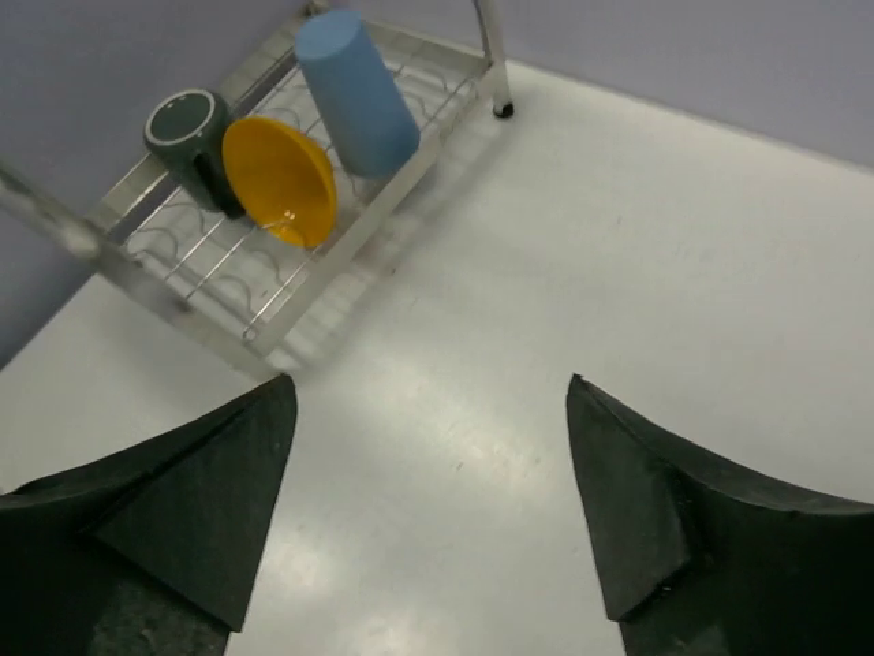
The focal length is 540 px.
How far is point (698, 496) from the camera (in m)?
0.072
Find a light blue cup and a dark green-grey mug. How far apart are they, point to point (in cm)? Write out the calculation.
Light blue cup: pixel (369, 119), depth ≈ 47.8 cm
Dark green-grey mug: pixel (186, 126), depth ≈ 49.1 cm
Offset in the image plane ≈ 17.2 cm
Depth offset = 49.1 - 47.8 = 1.3 cm
Distance = √(offset in the image plane² + depth offset²) = √(17.2² + 1.3²) = 17.2 cm
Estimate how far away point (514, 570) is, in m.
0.395
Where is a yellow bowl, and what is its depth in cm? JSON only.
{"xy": [280, 174], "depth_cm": 49.7}
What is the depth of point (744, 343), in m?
0.430
